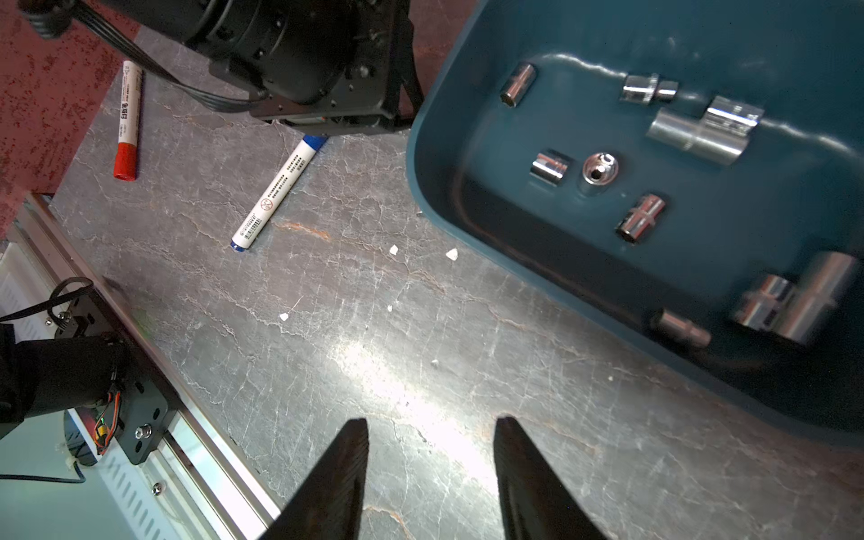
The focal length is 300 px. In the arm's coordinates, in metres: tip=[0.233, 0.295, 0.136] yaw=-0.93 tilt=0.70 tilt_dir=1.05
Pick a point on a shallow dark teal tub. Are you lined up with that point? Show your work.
Shallow dark teal tub: at (751, 216)
Going straight down, the gripper lands at: (484, 374)
Gap right in the image ≈ 0.158 m
Gap up in the image ≈ 0.092 m
Image right, in the arm's axes = (cos(yaw), sin(yaw)) = (cos(-0.93), sin(-0.93)) = (0.598, -0.802)
Image up, in the arm's axes = (-sin(yaw), cos(yaw)) = (0.802, 0.598)
Move = gap right · image right + gap up · image up = 0.158 · (0.598, -0.802) + 0.092 · (0.802, 0.598) = (0.168, -0.072) m
Goal = tip + move = (0.233, 0.295) + (0.168, -0.072) = (0.401, 0.223) m
Distance to move = √(0.168² + (-0.072)²) = 0.183 m
Lined up (within 0.02 m)? 0.183 ≥ 0.02, so no
